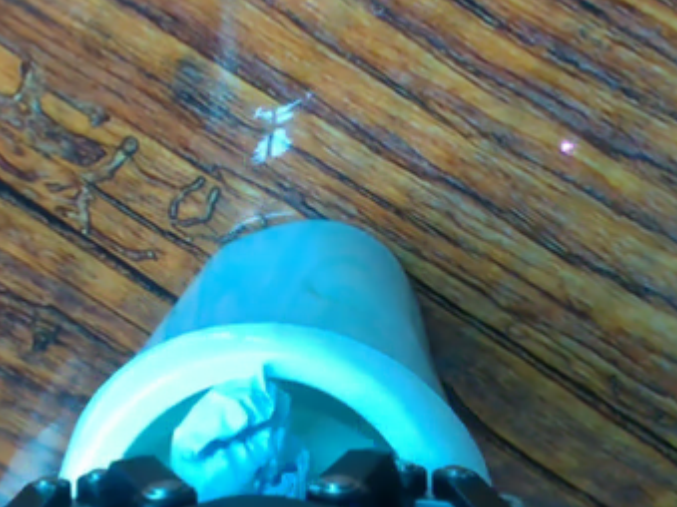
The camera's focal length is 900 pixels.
[request] Estimate the true distance between pixel (586, 316) and pixel (498, 42).
[reply] 12.5 cm
[request] How far is pixel (458, 74) from where the picture was taken?
[reply] 35.0 cm
[request] Does pixel (498, 42) sit beyond the 83 cm mark from the camera? Reply YES or NO.
[reply] NO
[request] I need the actual distance from pixel (458, 74) to pixel (560, 218), not the on-screen one.
[reply] 7.4 cm
[request] In this picture, how far from the camera is pixel (474, 294)?
[reply] 39.3 cm
[request] i need the depth for pixel (560, 218)
[reply] 37.5 cm
[request] From the camera, how far is pixel (586, 316)?
[reply] 39.4 cm
